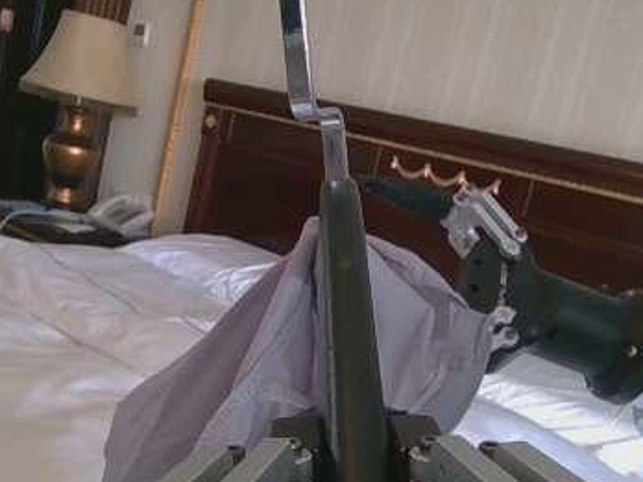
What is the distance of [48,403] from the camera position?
1.09 m

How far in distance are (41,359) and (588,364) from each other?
3.462ft

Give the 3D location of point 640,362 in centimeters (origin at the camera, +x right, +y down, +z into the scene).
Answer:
(17.5, 6.7, 39.9)

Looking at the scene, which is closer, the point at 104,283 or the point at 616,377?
the point at 616,377

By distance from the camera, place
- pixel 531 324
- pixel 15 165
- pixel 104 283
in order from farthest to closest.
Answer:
pixel 15 165 > pixel 104 283 > pixel 531 324

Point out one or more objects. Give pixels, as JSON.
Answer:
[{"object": "hanger", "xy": [335, 348]}, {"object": "shirt", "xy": [233, 385]}]

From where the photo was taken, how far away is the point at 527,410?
57.63 inches

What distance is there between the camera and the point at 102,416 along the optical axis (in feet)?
3.56

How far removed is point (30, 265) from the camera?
5.476 ft

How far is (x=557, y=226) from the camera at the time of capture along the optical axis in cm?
193.7

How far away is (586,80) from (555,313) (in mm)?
1704

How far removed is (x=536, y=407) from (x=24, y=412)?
978 millimetres

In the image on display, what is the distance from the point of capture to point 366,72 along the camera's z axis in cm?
232.4

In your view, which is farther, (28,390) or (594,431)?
(594,431)

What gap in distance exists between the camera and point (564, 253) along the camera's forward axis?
1.93m

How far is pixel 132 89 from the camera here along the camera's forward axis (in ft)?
9.12

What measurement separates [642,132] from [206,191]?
1.45 metres

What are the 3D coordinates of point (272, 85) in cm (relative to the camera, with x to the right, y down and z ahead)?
(-17.0, -53.6, 253.9)
